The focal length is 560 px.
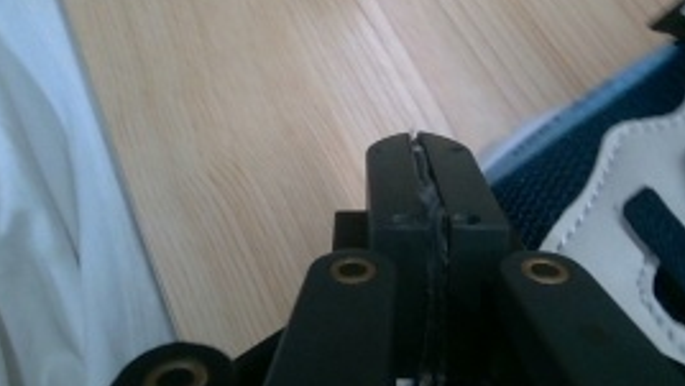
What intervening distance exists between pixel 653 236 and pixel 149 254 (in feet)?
0.43

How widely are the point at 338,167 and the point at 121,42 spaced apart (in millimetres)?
80

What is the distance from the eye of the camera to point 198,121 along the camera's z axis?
16.3 centimetres

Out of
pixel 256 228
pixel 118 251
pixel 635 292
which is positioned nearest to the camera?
pixel 635 292

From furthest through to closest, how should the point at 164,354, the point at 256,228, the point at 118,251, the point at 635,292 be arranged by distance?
the point at 118,251 → the point at 256,228 → the point at 635,292 → the point at 164,354

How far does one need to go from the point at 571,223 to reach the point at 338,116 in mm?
69

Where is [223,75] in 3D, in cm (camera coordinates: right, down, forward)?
(-3.6, -3.6, 16.6)

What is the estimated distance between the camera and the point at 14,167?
216mm

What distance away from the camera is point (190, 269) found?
0.15 meters

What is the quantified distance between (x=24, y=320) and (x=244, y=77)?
12.4 centimetres

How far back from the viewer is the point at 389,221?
0.08 metres

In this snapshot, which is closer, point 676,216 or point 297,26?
point 676,216

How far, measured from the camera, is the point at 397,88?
6.36 inches

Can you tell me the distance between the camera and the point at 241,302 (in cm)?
14.7

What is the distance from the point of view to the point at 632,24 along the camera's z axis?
16.3 cm

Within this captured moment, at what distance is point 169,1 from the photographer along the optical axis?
175 millimetres

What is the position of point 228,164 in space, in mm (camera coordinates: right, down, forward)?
(-32, -8, 158)

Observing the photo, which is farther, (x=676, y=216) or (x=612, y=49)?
(x=612, y=49)

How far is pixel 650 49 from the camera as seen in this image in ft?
0.52

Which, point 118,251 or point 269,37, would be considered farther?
point 118,251

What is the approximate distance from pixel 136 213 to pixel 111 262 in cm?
6.3

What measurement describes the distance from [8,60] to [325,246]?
17.8 centimetres

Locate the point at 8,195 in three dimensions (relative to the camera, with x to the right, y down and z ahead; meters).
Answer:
(-0.124, 0.000, 0.211)
